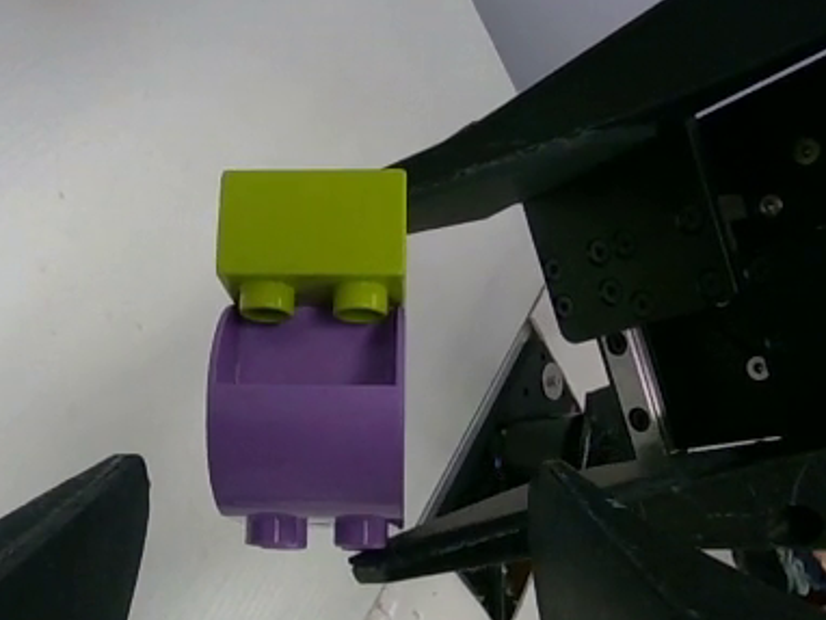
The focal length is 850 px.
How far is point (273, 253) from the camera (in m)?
0.137
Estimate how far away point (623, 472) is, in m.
0.183
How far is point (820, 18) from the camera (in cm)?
13.9
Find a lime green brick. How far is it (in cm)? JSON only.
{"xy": [316, 236], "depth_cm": 13.7}
